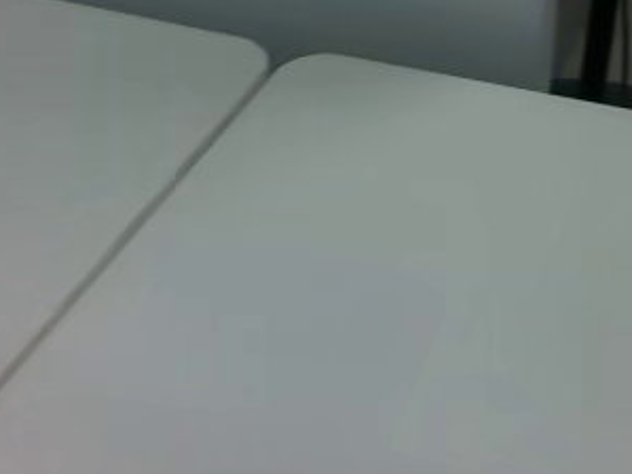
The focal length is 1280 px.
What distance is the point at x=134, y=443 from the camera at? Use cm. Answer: Close to 50.7 cm.
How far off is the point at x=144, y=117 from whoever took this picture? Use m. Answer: Roughly 0.678 m from the viewpoint.
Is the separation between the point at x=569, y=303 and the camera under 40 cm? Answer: no
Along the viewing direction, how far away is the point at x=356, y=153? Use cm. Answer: It's roughly 64.3 cm from the lens.
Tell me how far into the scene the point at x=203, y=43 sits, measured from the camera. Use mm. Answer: Roughly 730 mm from the viewpoint.
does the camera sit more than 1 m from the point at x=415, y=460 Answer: no
